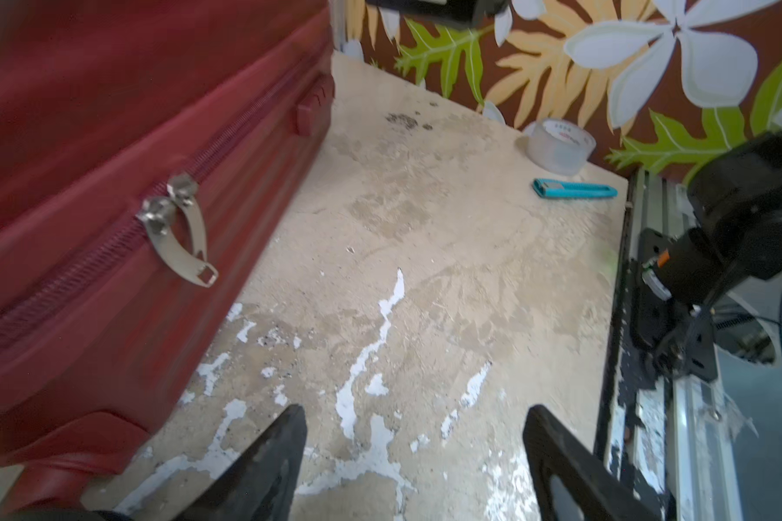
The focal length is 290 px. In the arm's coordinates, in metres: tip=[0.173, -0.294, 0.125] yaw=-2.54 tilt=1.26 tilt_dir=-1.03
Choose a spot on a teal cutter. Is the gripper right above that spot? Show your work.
Teal cutter: at (574, 189)
Spot straight below the gripper: (383, 490)
Offset right in the image ≈ 0.255 m
Offset up in the image ≈ 0.338 m
Image right, in the arm's axes = (cos(yaw), sin(yaw)) = (cos(-2.54), sin(-2.54)) = (-0.824, -0.566)
Image up, in the arm's axes = (-sin(yaw), cos(yaw)) = (0.566, -0.824)
Move = offset right × image right + offset up × image up = 0.255 × (-0.824, -0.566) + 0.338 × (0.566, -0.824) = (-0.019, -0.423) m
Goal = tip + move = (0.173, -0.294) + (-0.019, -0.423) = (0.154, -0.717) m
Distance to move = √((-0.019)² + (-0.423)²) = 0.423 m
Lined up (within 0.02 m)? 0.423 ≥ 0.02, so no
